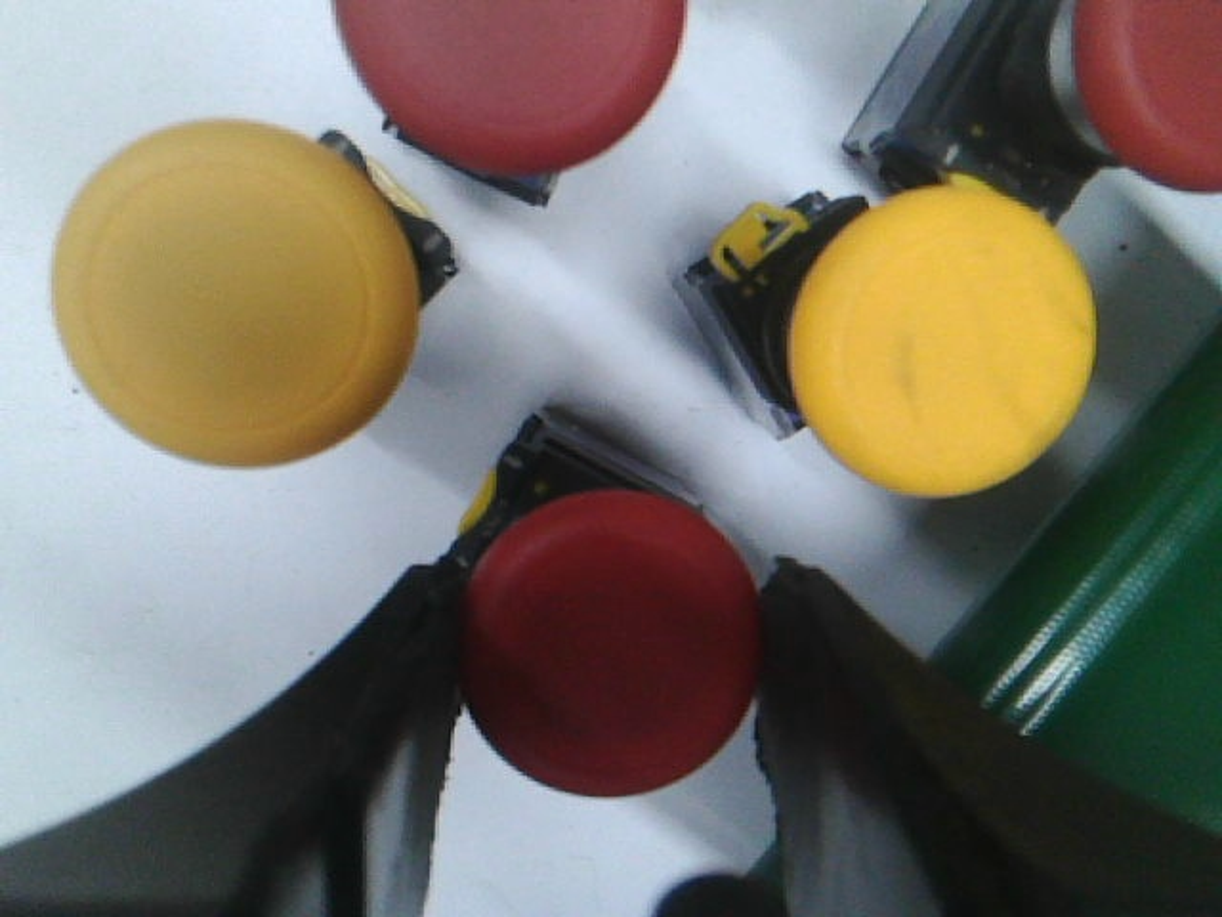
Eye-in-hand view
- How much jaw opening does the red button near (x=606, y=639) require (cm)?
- Approx. 3.8 cm
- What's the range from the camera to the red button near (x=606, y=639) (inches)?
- Approx. 4.7 in
